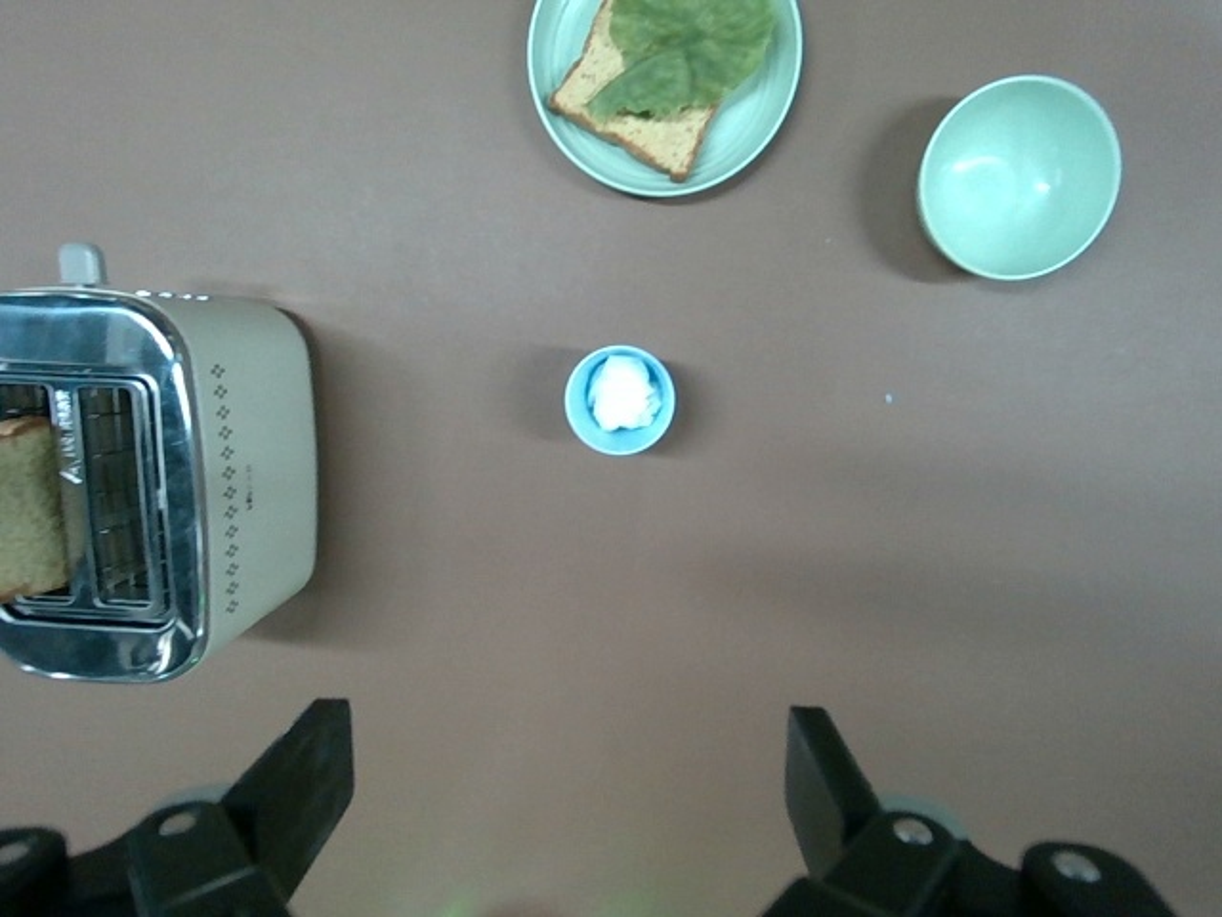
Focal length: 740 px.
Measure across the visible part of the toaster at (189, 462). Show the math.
Physical span: about 17.3 cm
Edges: (60, 462), (316, 462)
Span in pixels = 316 - 60 = 256 px
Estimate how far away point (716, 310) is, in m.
0.59
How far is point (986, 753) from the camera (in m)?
0.64
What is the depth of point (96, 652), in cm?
48.5
